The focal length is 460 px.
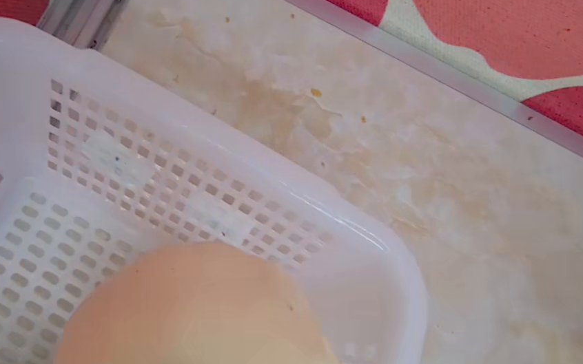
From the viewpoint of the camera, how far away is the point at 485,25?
0.427m

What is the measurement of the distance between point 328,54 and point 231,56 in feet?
0.270

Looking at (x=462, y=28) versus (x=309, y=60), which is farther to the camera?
(x=462, y=28)

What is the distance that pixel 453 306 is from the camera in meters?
0.372

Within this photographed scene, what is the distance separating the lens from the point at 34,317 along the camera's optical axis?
0.822 feet

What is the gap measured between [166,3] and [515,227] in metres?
0.323

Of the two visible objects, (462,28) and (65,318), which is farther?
(462,28)

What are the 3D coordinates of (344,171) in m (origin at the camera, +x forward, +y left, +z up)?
(0.372, -0.036, 0.007)

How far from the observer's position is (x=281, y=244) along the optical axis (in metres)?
0.260

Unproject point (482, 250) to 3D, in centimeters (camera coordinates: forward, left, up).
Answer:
(39.7, -14.1, -5.0)

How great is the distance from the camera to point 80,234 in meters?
0.274

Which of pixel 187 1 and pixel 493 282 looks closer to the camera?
pixel 187 1

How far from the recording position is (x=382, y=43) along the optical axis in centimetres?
44.0

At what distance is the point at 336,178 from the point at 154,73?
0.514 feet

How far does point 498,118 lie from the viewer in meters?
0.442

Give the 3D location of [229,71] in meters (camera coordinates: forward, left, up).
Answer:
(0.360, 0.051, 0.080)

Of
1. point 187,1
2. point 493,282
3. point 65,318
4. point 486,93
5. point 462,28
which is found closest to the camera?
point 65,318

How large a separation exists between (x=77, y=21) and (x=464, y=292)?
351 mm

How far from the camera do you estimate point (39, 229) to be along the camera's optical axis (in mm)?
266

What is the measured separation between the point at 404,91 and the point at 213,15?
0.553ft

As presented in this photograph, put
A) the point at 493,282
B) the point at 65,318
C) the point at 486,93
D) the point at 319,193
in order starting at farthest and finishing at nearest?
the point at 486,93 > the point at 493,282 > the point at 65,318 > the point at 319,193

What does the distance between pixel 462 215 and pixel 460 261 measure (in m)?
0.036

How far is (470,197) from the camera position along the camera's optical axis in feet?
1.337
